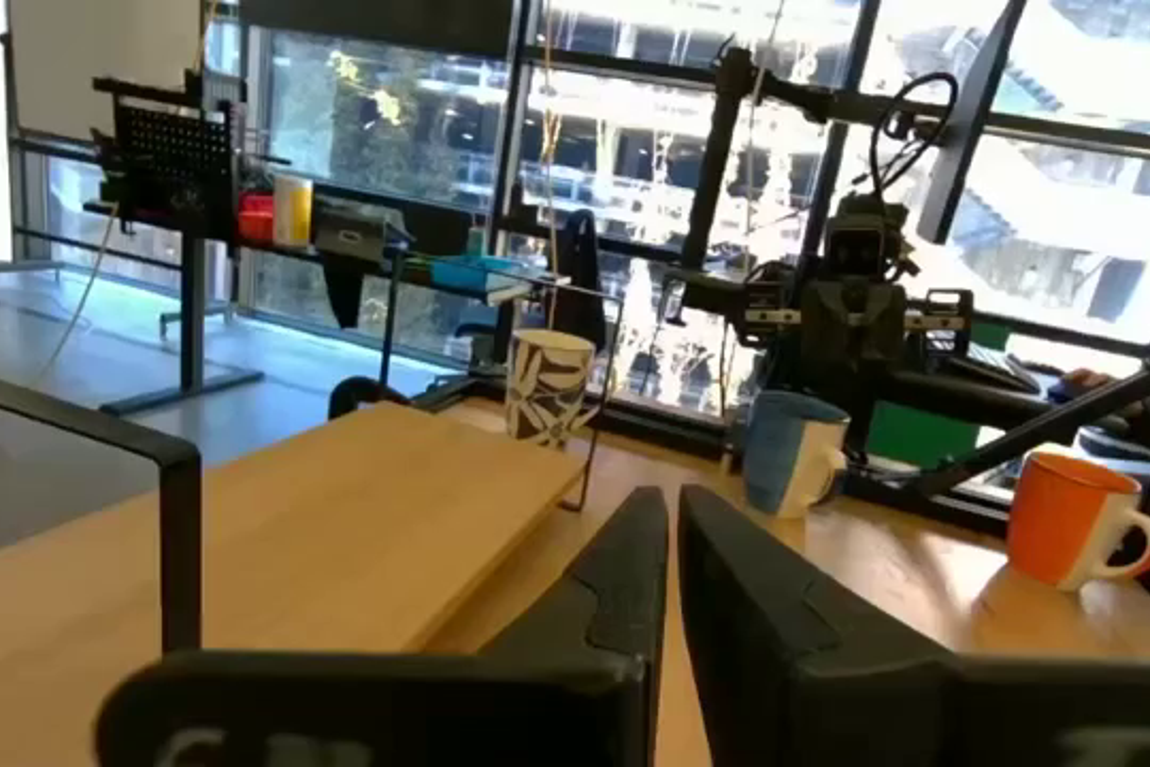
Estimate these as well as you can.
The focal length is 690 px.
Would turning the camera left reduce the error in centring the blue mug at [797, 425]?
No

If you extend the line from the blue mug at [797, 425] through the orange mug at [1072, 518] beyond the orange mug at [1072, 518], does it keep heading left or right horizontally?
Right

